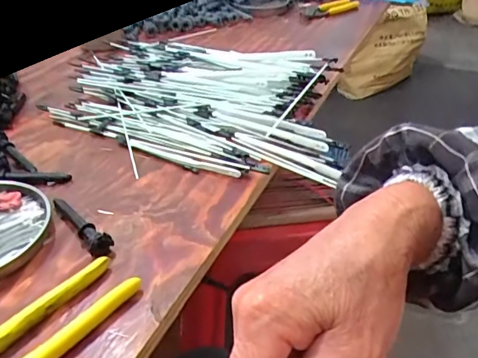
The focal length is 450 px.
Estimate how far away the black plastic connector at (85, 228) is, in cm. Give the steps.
Endpoints: (58, 198), (107, 256)
Actual size ≈ 6.7 cm
Apparent size = √((107 − 58)² + (256 − 198)²) = 76 px
Distance from the camera = focal length × actual size ÷ apparent size = 450 × 6.7 ÷ 76 = 39.7 cm
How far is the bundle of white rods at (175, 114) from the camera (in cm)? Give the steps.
Endpoints: (42, 108), (331, 139)
Actual size ≈ 37.0 cm
Apparent size = √((331 − 42)² + (139 − 108)²) = 291 px
Distance from the camera = focal length × actual size ÷ apparent size = 450 × 37.0 ÷ 291 = 57.2 cm
